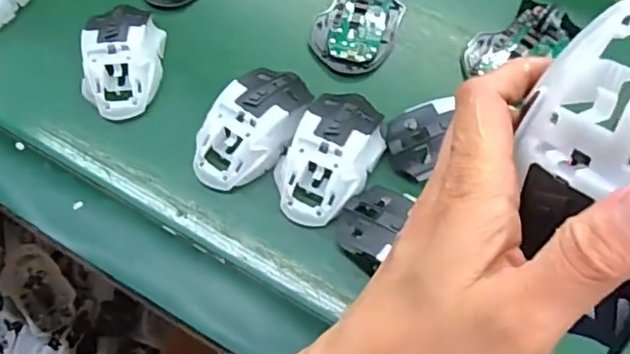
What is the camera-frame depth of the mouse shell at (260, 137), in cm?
46.6
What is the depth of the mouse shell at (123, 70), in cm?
50.7
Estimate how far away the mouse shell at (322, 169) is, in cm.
45.0
